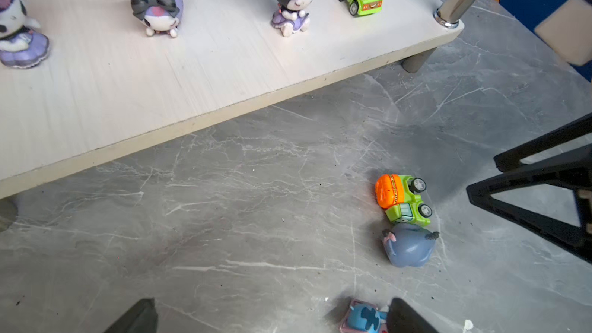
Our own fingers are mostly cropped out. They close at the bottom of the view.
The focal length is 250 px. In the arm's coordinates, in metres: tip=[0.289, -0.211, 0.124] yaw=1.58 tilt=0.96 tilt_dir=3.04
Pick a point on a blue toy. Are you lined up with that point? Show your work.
Blue toy: at (411, 241)
Spot straight below the gripper: (244, 313)
Offset right in the picture ≈ 0.129 m
Offset up in the picture ≈ 0.047 m
Picture right, in the arm's axes = (cos(yaw), sin(yaw)) = (cos(1.58), sin(1.58)) = (-0.009, 1.000)
Picture up, in the arm's axes = (-sin(yaw), cos(yaw)) = (-1.000, -0.009)
Move = offset right · picture right + offset up · picture up = 0.129 · (-0.009, 1.000) + 0.047 · (-1.000, -0.009) = (-0.048, 0.129) m
Target = tip + move = (0.289, -0.211) + (-0.048, 0.129) = (0.241, -0.082) m
Length of the move = √((-0.048)² + 0.129²) = 0.138 m
Lined up (within 0.02 m)? 0.138 ≥ 0.02, so no
